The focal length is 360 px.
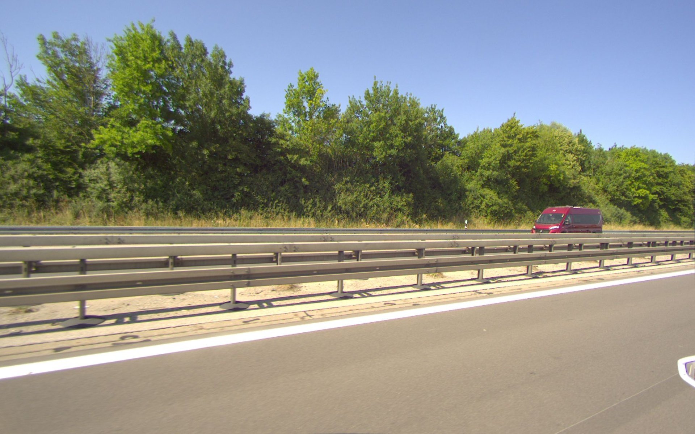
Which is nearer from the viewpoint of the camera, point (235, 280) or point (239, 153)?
point (235, 280)

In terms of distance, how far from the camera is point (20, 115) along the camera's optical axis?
68.9 feet

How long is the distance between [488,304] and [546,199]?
42.4 metres

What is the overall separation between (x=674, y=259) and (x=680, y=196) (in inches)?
2836

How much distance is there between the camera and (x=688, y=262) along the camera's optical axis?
13.7 meters

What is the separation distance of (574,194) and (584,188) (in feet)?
4.93

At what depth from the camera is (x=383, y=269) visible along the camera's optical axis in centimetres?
692

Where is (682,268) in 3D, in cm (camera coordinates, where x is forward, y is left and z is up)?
(1172, -1091, -154)

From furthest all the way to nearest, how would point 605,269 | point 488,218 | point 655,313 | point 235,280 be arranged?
point 488,218 > point 605,269 > point 655,313 > point 235,280

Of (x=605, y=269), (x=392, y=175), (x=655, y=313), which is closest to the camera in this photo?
(x=655, y=313)

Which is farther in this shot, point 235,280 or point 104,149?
point 104,149

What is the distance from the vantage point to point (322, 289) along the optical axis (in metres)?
7.01

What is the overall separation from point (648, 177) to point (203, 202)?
62.3m

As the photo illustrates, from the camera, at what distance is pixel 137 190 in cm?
2074

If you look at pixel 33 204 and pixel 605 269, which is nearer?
pixel 605 269

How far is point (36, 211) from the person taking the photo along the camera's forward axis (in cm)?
1825

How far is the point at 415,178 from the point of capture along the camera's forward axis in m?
32.7

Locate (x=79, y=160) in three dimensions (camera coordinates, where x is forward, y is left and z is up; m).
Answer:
(20.37, 15.50, 3.26)

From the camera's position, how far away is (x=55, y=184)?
63.8 feet

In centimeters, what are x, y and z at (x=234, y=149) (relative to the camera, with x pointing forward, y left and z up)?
(2395, 775, 456)

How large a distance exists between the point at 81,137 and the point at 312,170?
14.8 meters

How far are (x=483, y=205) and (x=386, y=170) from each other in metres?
11.7

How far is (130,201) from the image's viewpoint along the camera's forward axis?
20.3 metres
